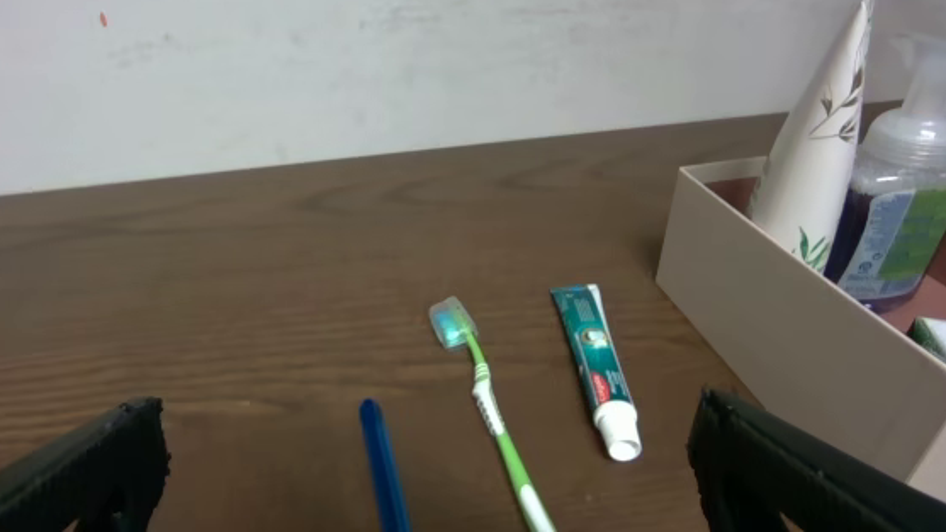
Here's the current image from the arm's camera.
the small toothpaste tube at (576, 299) offset from the jaw tips along pointing direction: 24cm
left/right shift for the small toothpaste tube: right by 11cm
approach-axis distance from the fingertips to the green toothbrush: 23cm
the green toothbrush left-right relation to gripper: right
